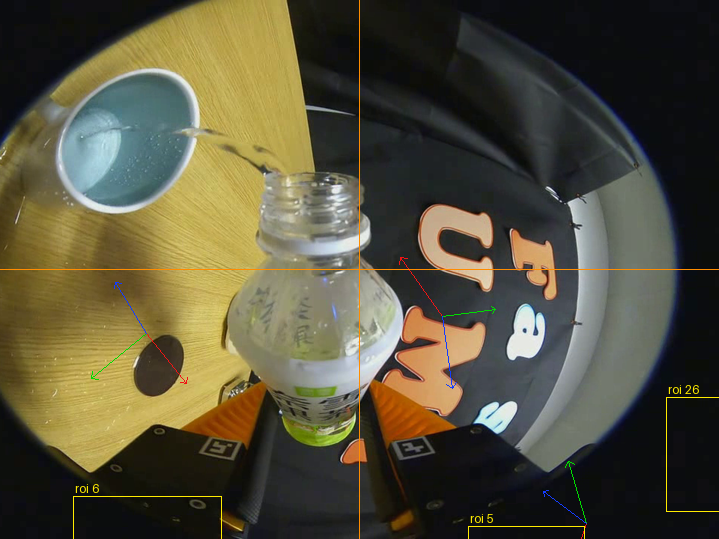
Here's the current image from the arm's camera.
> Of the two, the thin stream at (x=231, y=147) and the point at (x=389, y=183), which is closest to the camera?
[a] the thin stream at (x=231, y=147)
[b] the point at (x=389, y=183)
a
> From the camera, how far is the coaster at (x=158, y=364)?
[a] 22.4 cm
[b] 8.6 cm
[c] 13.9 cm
a
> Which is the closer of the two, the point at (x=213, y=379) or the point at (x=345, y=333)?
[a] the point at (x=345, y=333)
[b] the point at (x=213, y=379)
a
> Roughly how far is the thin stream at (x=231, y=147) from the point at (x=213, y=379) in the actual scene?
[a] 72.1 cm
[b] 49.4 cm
b
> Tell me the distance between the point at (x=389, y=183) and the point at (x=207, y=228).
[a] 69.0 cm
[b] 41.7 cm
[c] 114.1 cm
a
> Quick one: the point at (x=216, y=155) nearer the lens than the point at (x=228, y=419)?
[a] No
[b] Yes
a
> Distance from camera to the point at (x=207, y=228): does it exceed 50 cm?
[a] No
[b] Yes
a
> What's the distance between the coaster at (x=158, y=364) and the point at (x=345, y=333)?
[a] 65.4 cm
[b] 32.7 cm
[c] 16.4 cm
b
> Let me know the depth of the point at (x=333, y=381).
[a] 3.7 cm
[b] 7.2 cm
b
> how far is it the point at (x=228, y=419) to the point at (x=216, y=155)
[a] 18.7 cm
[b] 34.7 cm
b
